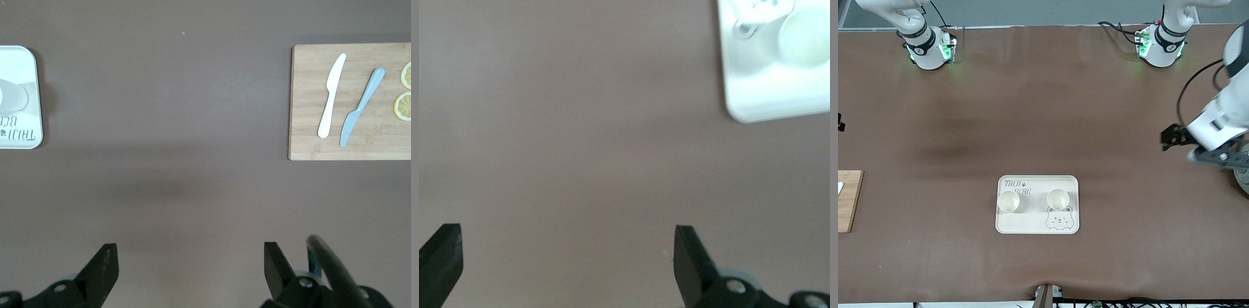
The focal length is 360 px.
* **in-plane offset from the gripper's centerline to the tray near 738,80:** right by 22.2 centimeters, up by 7.0 centimeters
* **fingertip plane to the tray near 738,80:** 36.1 centimeters
